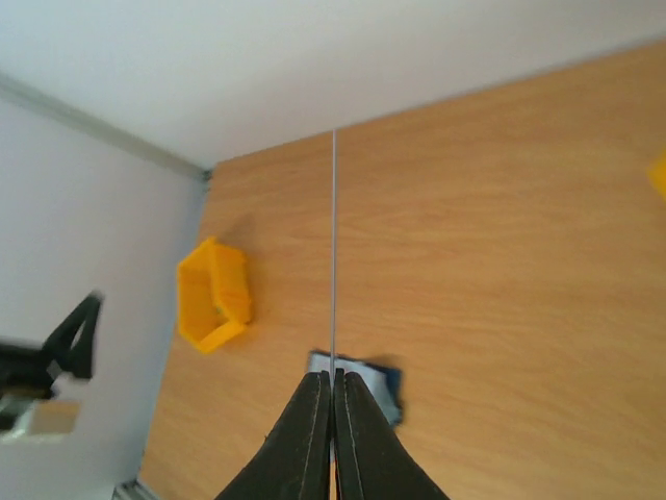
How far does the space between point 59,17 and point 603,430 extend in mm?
800

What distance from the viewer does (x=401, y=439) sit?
48.4 centimetres

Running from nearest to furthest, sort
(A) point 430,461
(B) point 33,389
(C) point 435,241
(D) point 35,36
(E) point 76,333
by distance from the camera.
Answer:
(B) point 33,389 → (E) point 76,333 → (A) point 430,461 → (C) point 435,241 → (D) point 35,36

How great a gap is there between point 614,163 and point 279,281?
501mm

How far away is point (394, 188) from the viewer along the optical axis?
1.955ft

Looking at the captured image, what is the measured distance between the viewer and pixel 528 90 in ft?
1.638

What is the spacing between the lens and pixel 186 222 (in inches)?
39.46

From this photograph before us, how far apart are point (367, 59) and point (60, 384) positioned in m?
0.826

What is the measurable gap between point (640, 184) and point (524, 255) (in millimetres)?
124

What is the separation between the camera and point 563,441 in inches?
14.89

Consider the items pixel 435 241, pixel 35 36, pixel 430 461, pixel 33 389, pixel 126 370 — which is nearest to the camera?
pixel 33 389

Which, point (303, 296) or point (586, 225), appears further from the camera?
point (303, 296)

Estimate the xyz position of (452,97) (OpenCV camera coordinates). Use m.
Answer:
(0.171, -0.210, 0.572)

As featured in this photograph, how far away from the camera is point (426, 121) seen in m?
0.592

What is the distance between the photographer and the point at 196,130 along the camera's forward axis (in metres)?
0.824

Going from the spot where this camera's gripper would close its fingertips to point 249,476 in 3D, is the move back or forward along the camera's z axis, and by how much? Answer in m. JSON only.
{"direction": "back", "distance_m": 0.041}

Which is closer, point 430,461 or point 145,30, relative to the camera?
point 430,461

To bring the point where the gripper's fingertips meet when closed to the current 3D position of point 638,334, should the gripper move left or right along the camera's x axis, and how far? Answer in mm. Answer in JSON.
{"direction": "right", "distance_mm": 276}

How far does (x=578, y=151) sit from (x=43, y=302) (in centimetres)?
91.5

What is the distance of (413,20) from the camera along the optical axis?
456 mm

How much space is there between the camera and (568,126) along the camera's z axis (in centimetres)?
45.4

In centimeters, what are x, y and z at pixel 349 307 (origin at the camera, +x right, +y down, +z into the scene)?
(2.7, 8.8, 59.2)

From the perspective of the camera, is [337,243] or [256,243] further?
[256,243]

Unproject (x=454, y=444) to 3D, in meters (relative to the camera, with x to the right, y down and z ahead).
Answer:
(0.135, 0.214, 0.442)

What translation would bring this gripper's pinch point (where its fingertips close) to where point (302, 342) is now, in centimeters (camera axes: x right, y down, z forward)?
(-4.4, 11.3, 53.7)

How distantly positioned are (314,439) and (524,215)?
1.493ft

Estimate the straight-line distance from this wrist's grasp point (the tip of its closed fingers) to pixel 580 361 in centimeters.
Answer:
38.3
